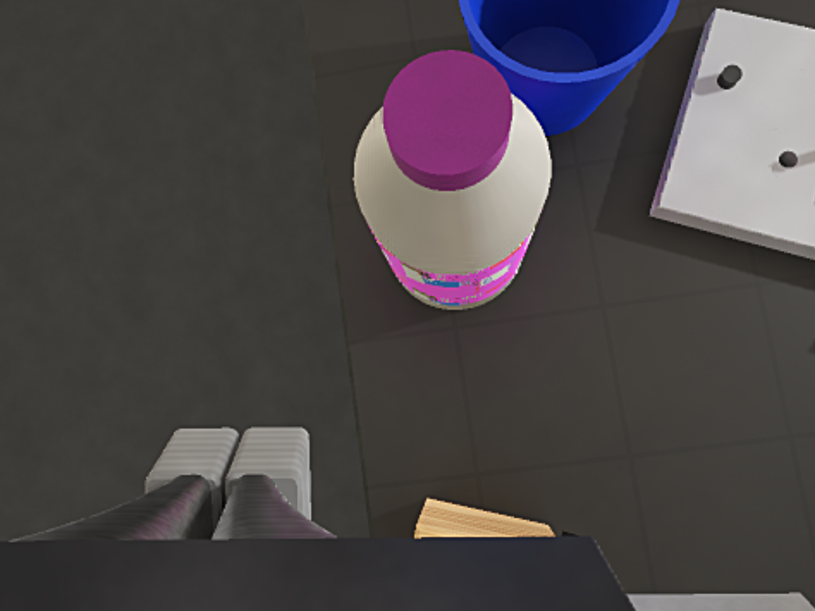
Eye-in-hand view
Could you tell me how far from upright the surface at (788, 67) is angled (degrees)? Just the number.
90

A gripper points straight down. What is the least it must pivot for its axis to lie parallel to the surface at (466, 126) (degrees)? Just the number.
90

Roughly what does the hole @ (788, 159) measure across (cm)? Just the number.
0.7

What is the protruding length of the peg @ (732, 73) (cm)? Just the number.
0.6

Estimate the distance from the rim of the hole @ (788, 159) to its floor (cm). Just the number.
1.0

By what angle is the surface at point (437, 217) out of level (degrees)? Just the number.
61

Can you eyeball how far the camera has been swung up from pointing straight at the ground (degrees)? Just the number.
9

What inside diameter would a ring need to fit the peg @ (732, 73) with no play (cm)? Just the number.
0.7

